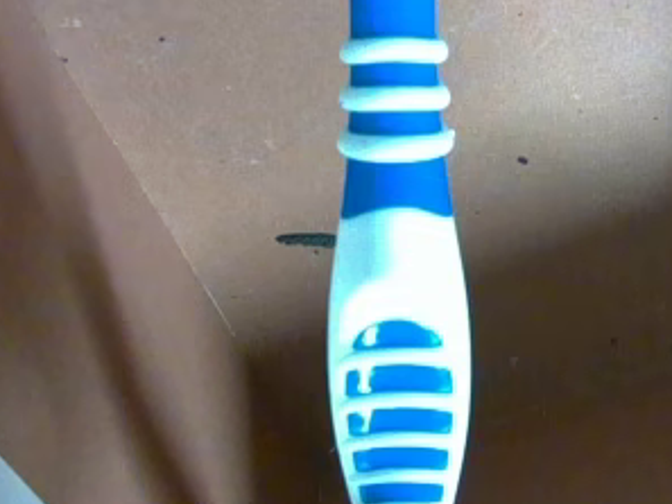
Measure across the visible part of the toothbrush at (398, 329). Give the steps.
Physical size ≈ 1.5 cm
Endpoints: (329, 329), (469, 329)
Size in pixels = 469 − 329 = 140 px
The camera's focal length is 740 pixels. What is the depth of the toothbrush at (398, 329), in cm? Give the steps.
Distance from the camera = focal length × physical size ÷ size in pixels = 740 × 1.5 ÷ 140 = 7.9 cm
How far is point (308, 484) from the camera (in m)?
0.198
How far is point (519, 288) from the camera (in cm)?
17.8
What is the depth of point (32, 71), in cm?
13.8
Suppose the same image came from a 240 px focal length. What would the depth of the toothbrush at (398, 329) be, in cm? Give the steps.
Distance from the camera = focal length × physical size ÷ size in pixels = 240 × 1.5 ÷ 140 = 2.6 cm
